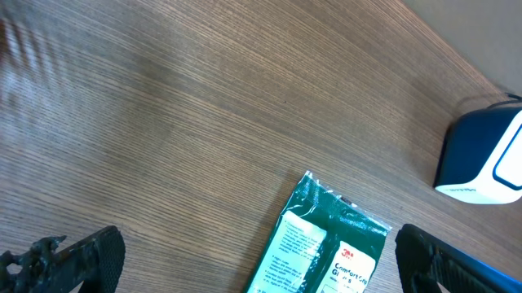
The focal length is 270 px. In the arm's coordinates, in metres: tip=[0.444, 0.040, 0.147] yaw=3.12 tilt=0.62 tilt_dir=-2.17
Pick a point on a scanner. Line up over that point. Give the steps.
Scanner: at (485, 159)
Spot straight below the gripper: (196, 192)
Gap right in the picture: about 0.323 m
Gap up in the picture: about 0.036 m
Picture right, in the arm's axes = (cos(yaw), sin(yaw)) = (cos(3.12), sin(3.12)) = (-1.000, 0.022)
Picture up, in the arm's axes = (-sin(yaw), cos(yaw)) = (-0.022, -1.000)
Move = gap right * picture right + gap up * picture up = 0.323 * (-1.000, 0.022) + 0.036 * (-0.022, -1.000) = (-0.324, -0.029) m
New position = tip + move = (0.444, 0.040) + (-0.324, -0.029) = (0.120, 0.011) m
Distance to move = sqrt((-0.324)^2 + (-0.029)^2) = 0.325 m
Lined up before the move (within 0.02 m)? 0.325 >= 0.02, so no
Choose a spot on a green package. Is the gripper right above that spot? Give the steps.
Green package: at (327, 243)
Spot straight below the gripper: (196, 192)
Gap right in the picture: about 0.134 m
Gap up in the picture: about -0.055 m
Picture right, in the arm's axes = (cos(yaw), sin(yaw)) = (cos(3.12), sin(3.12)) = (-1.000, 0.022)
Picture up, in the arm's axes = (-sin(yaw), cos(yaw)) = (-0.022, -1.000)
Move = gap right * picture right + gap up * picture up = 0.134 * (-1.000, 0.022) + (-0.055) * (-0.022, -1.000) = (-0.133, 0.058) m
New position = tip + move = (0.444, 0.040) + (-0.133, 0.058) = (0.311, 0.098) m
Distance to move = sqrt((-0.133)^2 + 0.058^2) = 0.145 m
Lined up (within 0.02 m)? 0.145 >= 0.02, so no
